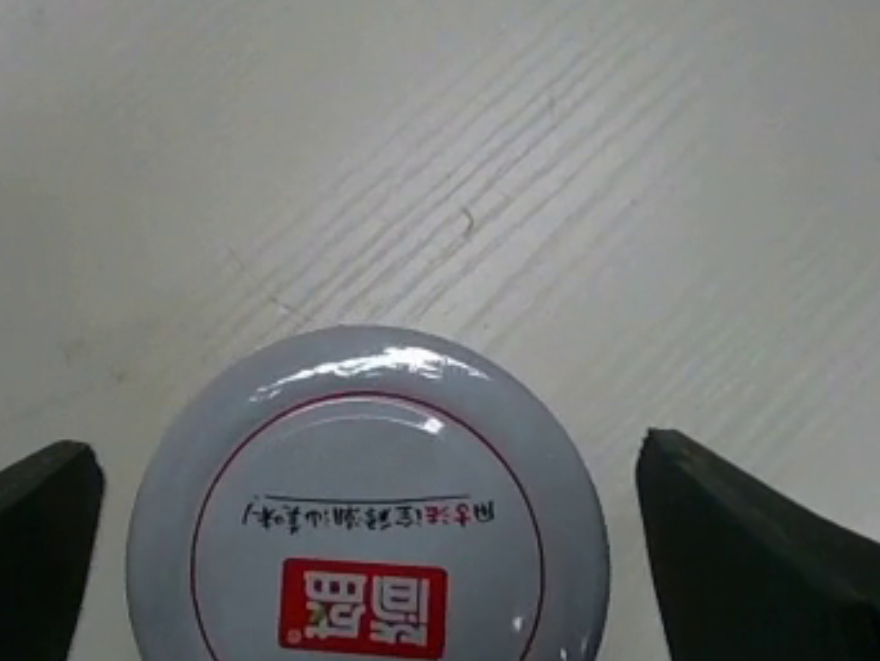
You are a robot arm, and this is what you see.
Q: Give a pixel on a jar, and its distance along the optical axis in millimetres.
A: 366,572, 124 mm
